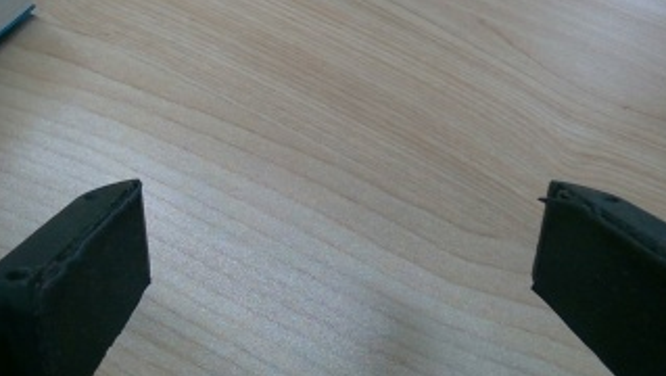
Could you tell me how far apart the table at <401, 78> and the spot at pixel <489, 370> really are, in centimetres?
My estimate is 10.5 cm.
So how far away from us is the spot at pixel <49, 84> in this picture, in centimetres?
Around 14.9 cm.
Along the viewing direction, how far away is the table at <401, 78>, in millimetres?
177 mm.
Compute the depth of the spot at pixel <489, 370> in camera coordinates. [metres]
Around 0.134 m.
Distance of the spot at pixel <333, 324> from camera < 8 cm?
No
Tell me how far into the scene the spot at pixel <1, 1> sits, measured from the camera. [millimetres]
About 143 mm.
